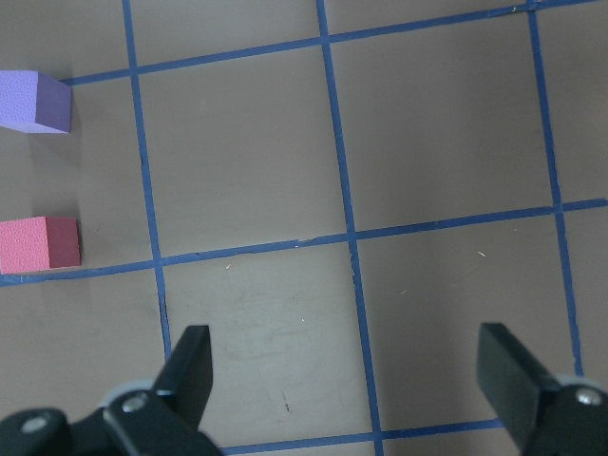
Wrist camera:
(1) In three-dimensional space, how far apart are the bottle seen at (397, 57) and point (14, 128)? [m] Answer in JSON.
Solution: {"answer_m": null}
(2) Does this frame include the purple block? Answer in JSON.
Solution: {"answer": true}
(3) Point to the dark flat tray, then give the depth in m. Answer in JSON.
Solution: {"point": null, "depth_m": null}
(4) How far into the scene is point (181, 352), counting from the camera? [m] Answer in JSON.
Solution: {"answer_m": 0.122}
(5) What's the straight distance from point (487, 241) over to point (498, 283)? [m] Answer in JSON.
Solution: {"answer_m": 0.050}
(6) Can you estimate how far the pinkish-red block seen at (38, 244) is from point (548, 66)? [m] Answer in JSON.
Solution: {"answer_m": 0.617}
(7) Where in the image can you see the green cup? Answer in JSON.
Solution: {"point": null}
